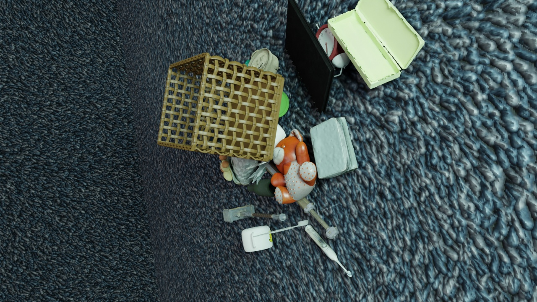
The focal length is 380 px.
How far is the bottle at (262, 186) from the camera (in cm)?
120.9
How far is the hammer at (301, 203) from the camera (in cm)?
103.8
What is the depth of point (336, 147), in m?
0.866
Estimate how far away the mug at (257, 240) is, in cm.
122.0
